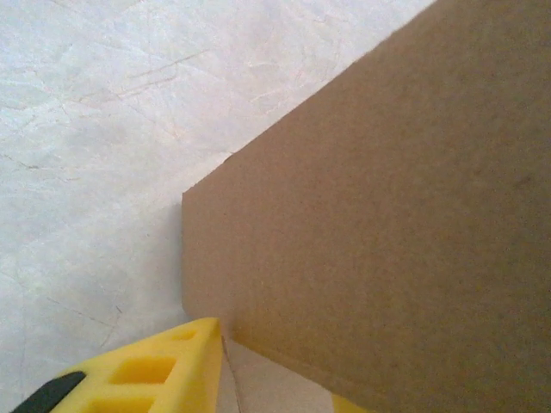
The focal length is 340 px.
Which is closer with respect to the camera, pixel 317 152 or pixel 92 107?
pixel 317 152

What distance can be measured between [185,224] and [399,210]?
0.11 meters

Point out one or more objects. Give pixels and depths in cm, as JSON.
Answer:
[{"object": "cardboard", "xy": [387, 216], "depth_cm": 5.0}]

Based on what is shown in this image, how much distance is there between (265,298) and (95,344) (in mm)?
90

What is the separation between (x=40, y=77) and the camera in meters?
0.14

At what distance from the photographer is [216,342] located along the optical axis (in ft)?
0.26

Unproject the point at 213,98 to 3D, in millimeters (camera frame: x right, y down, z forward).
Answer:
(-30, -58, 178)

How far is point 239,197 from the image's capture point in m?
0.10

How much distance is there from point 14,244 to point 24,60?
0.08 meters

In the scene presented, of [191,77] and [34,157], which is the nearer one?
[34,157]

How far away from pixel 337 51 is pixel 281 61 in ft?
0.16

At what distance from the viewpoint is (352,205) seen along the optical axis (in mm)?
56

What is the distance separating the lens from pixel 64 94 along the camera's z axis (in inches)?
5.73

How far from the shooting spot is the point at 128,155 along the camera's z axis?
0.15 meters

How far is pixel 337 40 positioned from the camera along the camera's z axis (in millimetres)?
233

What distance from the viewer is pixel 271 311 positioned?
0.249 ft

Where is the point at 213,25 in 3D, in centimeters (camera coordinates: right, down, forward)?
(-3.2, -10.3, 18.9)

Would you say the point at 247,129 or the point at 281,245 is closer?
the point at 281,245
